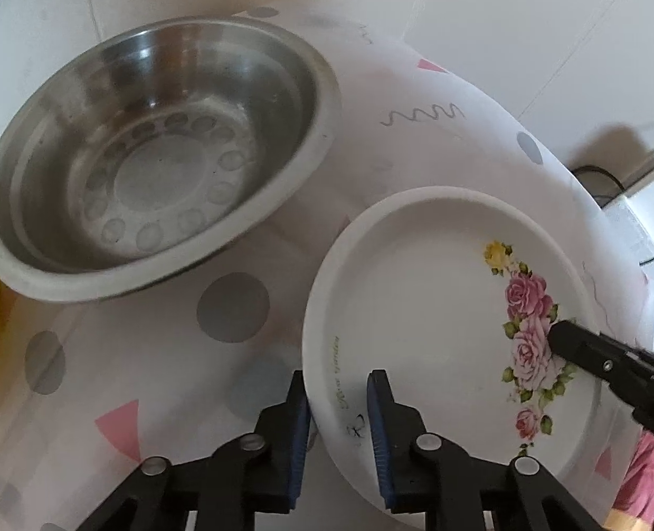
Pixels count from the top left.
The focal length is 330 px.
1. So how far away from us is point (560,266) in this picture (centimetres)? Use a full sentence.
From the lens, point (560,266) is about 15.5 cm away.
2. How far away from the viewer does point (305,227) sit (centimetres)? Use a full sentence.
Point (305,227) appears at a camera distance of 17.0 cm.
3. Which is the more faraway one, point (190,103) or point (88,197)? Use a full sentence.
Of the pair point (190,103) and point (88,197), the one farther out is point (190,103).
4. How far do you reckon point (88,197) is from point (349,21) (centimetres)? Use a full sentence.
Point (88,197) and point (349,21) are 30.2 cm apart.
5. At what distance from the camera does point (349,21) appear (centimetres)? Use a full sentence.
The image puts point (349,21) at a depth of 27.6 cm.
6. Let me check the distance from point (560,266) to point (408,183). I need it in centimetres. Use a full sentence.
The Euclidean distance from point (560,266) to point (408,183) measures 10.6 cm.
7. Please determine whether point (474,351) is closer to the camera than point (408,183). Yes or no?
yes
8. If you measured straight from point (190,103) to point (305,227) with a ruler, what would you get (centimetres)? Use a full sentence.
The Euclidean distance from point (190,103) to point (305,227) measures 11.6 cm.
